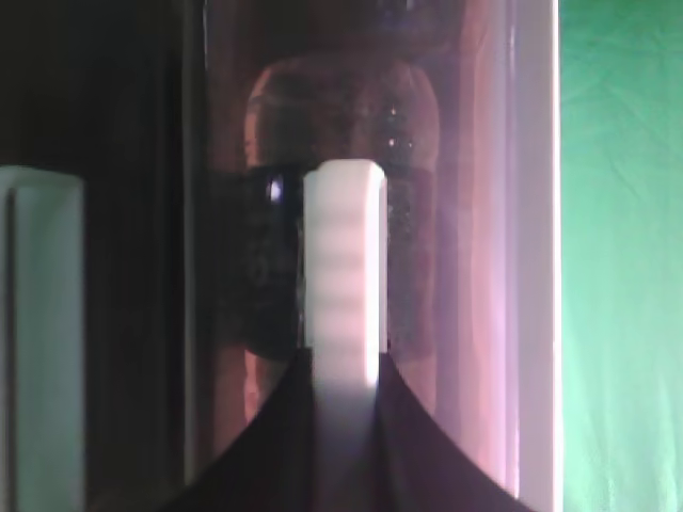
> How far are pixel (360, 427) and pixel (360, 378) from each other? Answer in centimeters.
0.9 cm
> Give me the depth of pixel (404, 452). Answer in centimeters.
7.8 cm
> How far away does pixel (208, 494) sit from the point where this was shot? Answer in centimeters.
6.6 cm
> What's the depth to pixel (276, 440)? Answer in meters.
0.080 m
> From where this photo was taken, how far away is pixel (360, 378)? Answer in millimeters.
98 mm
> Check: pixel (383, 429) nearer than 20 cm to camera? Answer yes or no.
yes
